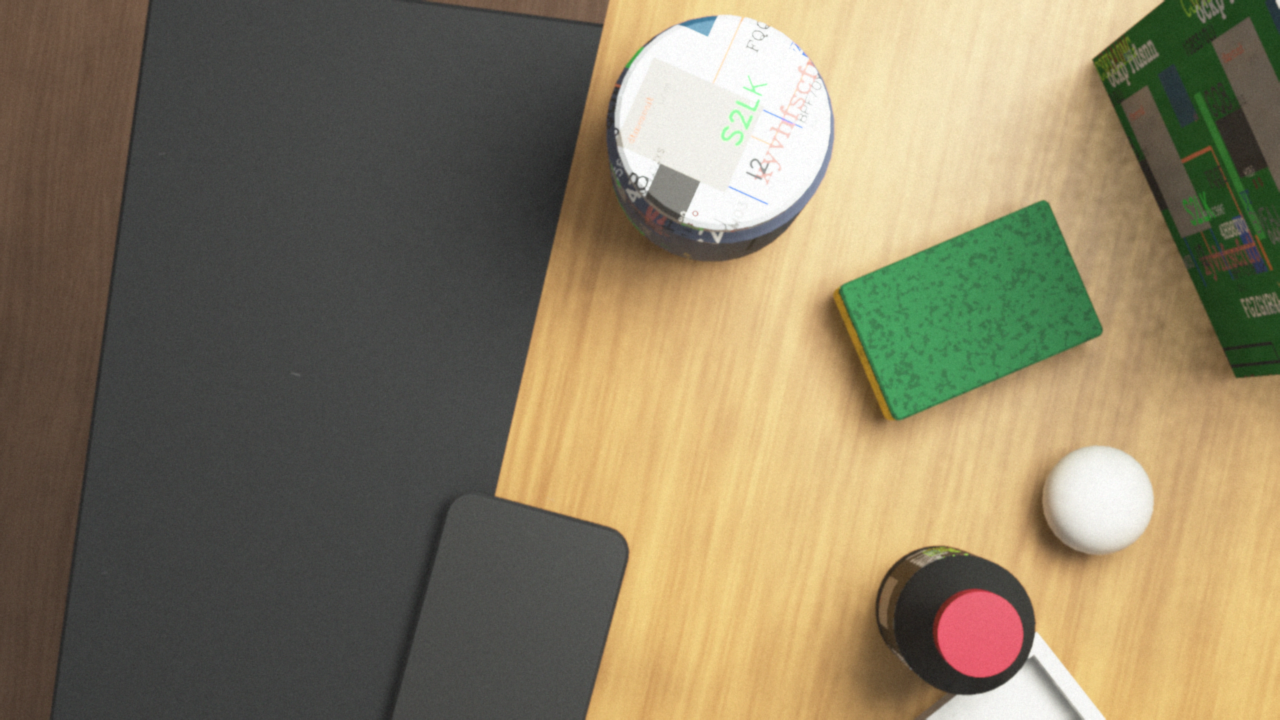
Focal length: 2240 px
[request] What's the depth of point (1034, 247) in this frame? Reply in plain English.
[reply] 0.871 m from the camera.
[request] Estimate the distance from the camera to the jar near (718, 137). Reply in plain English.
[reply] The camera is 0.788 m from the jar near (718, 137).
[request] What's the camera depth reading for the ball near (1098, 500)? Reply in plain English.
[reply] It's roughly 0.858 m from the lens.
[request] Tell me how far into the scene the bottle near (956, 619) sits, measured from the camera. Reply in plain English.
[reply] The depth is 0.790 m.
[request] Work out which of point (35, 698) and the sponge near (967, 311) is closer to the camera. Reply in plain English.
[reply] That would be the sponge near (967, 311).
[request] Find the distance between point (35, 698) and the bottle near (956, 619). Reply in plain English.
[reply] About 1.198 m.
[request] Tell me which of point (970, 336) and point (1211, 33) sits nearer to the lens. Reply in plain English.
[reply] Point (1211, 33) is the nearer one.
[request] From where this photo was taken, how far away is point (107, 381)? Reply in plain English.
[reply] The camera is 0.902 m from point (107, 381).
